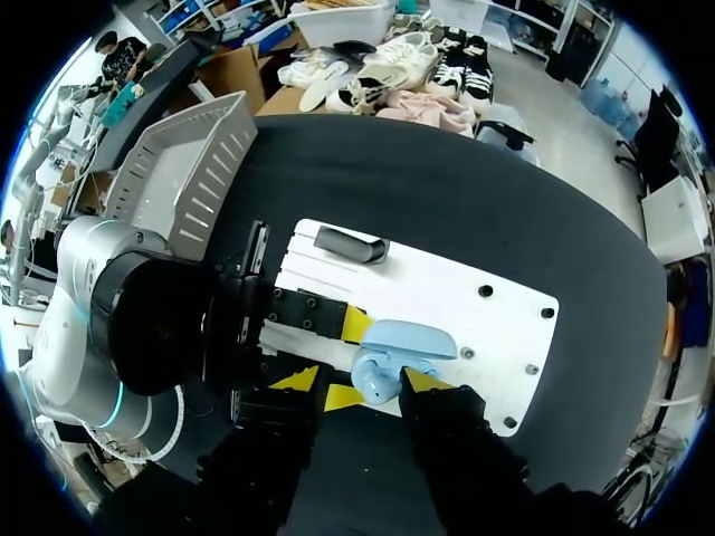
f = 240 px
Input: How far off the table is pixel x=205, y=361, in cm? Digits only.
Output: 12.2
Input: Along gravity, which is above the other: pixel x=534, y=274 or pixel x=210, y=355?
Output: pixel x=210, y=355
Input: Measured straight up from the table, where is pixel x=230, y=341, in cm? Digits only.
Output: 11.3
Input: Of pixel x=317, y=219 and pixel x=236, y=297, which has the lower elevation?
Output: pixel x=317, y=219
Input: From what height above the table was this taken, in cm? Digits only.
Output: 22.7
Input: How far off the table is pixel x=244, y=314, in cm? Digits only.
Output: 11.4
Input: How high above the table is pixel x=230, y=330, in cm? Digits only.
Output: 11.4
